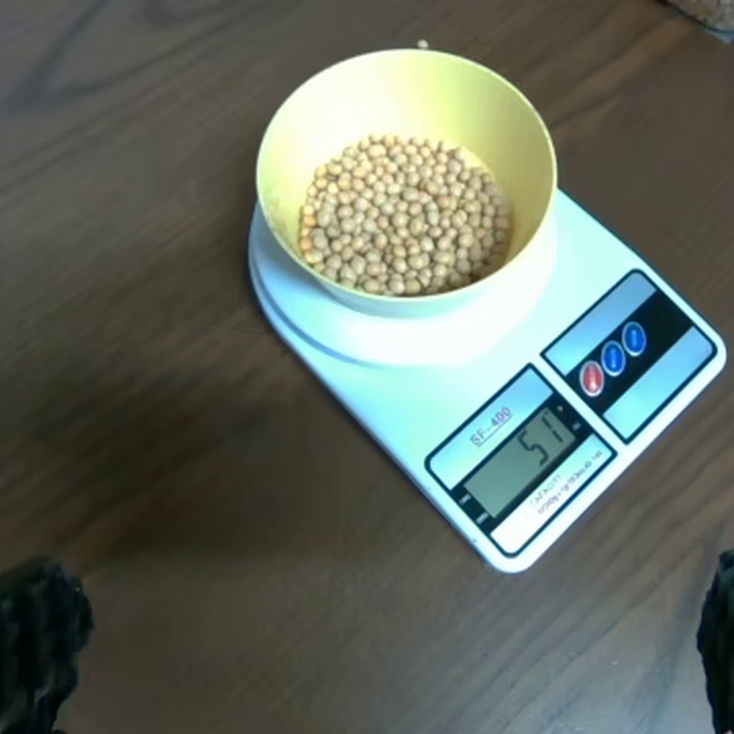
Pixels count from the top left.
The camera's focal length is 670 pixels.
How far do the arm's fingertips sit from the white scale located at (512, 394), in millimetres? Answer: 205 millimetres
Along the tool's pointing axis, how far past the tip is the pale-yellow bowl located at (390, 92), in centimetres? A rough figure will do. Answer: 25 centimetres
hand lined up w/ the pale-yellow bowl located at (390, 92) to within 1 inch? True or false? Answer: false
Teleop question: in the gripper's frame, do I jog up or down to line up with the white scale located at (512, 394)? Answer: down
